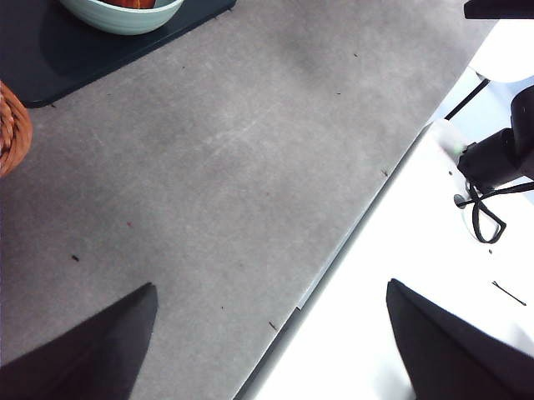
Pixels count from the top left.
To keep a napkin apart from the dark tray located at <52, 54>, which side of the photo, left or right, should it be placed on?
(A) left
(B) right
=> B
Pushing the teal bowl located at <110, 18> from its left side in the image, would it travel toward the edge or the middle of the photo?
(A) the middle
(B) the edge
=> A
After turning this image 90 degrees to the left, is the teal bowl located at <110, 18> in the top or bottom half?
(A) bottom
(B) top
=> A
